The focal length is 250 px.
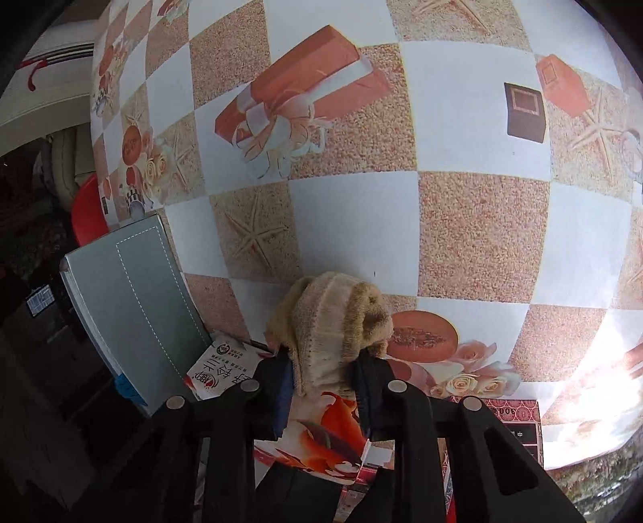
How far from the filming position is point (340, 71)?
0.281 feet

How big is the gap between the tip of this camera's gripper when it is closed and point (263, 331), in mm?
80

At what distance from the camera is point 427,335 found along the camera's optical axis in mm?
133

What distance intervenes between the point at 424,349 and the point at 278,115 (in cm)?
15.6

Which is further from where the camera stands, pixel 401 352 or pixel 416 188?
pixel 401 352

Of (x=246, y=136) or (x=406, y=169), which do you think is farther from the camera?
(x=246, y=136)

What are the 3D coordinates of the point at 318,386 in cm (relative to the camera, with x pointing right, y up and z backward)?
(-0.3, -5.3, -10.9)

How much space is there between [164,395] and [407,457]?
221mm

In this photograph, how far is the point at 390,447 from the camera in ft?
0.67

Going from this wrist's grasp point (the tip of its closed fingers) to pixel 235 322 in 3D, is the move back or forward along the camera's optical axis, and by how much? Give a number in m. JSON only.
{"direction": "forward", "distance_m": 0.073}

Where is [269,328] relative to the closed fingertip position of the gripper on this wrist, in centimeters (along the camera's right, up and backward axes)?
(-2.7, 1.1, 1.5)

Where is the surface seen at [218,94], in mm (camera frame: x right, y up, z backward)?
(-65, 111, -112)

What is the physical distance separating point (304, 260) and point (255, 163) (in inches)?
2.47

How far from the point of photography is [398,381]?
8.1 centimetres

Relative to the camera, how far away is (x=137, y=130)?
0.15m

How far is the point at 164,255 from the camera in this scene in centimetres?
19.2

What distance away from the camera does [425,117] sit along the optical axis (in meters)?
0.08

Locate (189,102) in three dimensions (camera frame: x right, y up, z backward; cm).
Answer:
(-9.3, 11.8, -12.1)

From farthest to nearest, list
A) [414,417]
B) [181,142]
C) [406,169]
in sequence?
[181,142]
[406,169]
[414,417]

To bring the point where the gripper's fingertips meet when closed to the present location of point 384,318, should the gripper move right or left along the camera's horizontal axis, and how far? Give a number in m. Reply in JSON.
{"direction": "right", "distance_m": 0.027}

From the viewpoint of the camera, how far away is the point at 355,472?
0.408ft

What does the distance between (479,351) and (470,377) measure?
25 millimetres

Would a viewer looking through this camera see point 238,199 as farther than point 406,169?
Yes

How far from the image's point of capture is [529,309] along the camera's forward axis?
0.10 metres

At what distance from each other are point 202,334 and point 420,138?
24.8 cm

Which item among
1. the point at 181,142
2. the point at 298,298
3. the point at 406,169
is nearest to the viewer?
the point at 406,169

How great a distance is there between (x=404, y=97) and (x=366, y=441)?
0.18m
